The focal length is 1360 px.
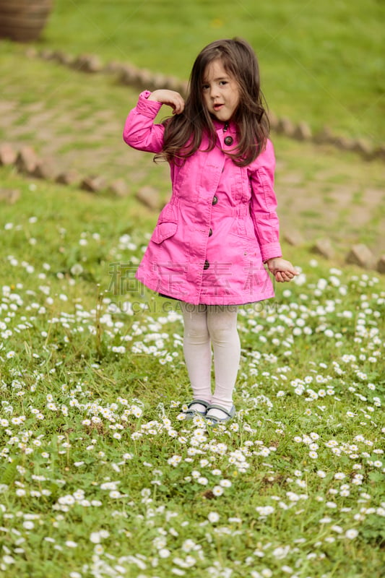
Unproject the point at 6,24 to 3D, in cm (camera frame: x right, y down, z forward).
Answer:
(-295, -419, 2158)

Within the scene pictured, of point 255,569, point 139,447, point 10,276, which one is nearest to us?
point 255,569

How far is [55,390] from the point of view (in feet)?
21.5

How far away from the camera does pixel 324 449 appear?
594 centimetres

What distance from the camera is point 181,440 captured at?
566cm

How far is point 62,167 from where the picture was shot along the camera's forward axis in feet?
42.2

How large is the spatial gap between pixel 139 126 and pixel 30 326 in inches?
84.5

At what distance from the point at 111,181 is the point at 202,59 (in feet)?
23.2

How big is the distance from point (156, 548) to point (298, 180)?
9.42 metres

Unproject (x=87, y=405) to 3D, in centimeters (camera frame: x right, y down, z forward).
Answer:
(-48, 53, 614)

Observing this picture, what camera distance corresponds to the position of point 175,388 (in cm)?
685

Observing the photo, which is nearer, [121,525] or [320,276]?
[121,525]

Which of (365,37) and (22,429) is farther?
(365,37)

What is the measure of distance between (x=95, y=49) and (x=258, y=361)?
1518 centimetres

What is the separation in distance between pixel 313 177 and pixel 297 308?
5.42 meters

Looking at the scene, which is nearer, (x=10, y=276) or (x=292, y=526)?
(x=292, y=526)

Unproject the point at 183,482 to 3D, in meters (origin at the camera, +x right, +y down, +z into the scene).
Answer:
(-0.04, 0.75, 5.28)

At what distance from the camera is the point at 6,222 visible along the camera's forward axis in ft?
32.7

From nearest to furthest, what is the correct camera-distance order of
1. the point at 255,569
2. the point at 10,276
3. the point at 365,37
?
the point at 255,569
the point at 10,276
the point at 365,37

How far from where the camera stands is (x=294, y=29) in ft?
78.6

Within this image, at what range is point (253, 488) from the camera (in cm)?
528

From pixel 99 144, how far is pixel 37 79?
4015mm

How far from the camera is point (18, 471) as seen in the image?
5.18 meters
